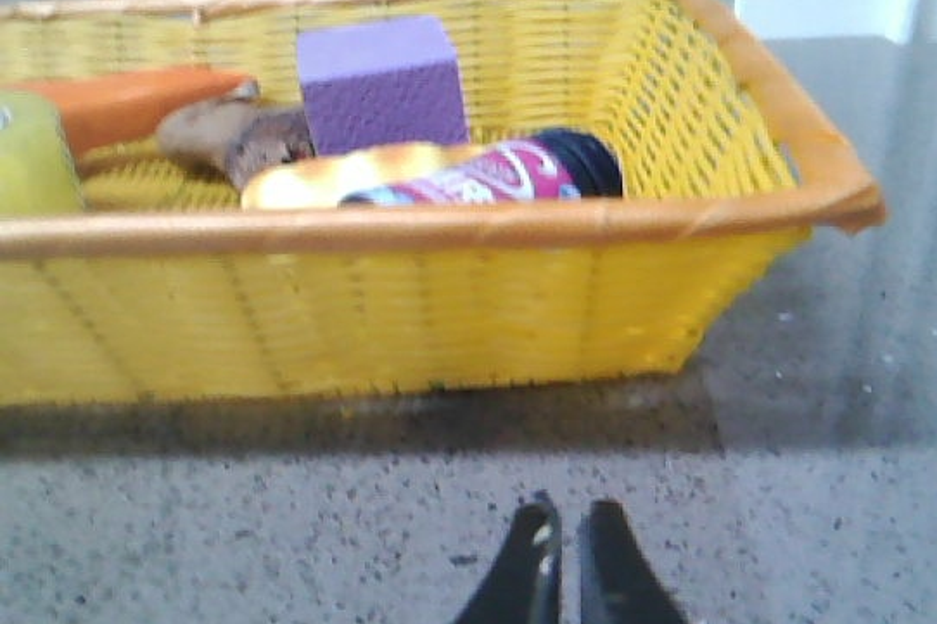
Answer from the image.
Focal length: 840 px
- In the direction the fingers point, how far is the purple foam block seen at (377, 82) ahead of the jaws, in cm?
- 22.7 cm
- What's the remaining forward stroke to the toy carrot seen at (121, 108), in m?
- 0.295 m
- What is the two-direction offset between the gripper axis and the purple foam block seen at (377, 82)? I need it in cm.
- 6.4 cm to the left, 4.8 cm up
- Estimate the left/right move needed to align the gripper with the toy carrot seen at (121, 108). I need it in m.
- 0.191 m to the left
